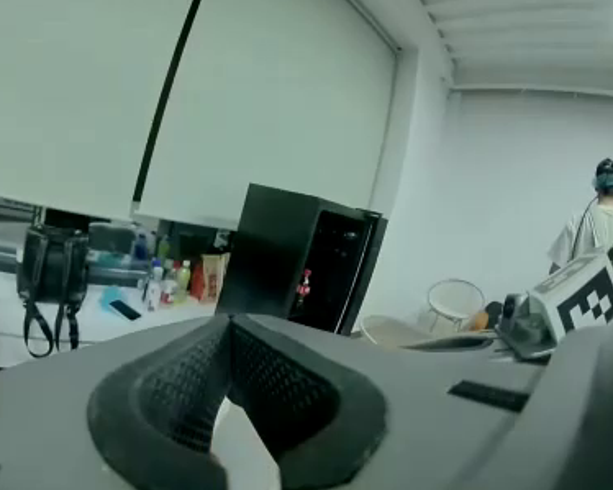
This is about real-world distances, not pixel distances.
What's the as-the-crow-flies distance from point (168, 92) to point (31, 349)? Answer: Just about 45.0 inches.
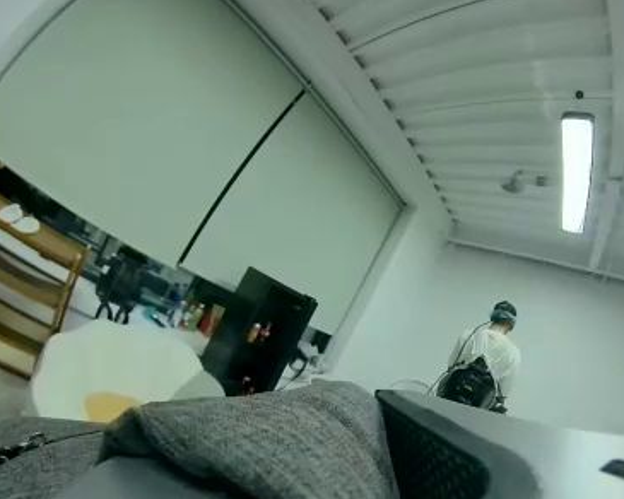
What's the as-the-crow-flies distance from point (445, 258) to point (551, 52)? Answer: Just about 110.9 inches.
